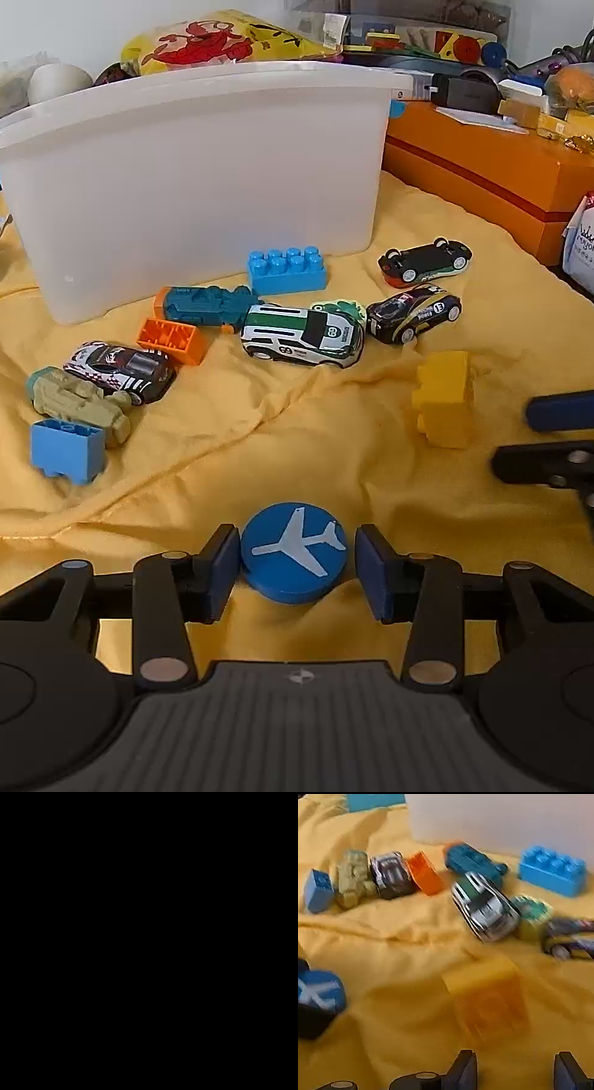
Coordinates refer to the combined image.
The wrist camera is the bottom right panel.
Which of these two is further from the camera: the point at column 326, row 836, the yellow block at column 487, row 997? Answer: The point at column 326, row 836
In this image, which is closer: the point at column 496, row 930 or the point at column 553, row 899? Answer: The point at column 496, row 930
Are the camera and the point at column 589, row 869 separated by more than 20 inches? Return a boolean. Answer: False
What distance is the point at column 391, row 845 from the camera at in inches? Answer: 13.9 inches
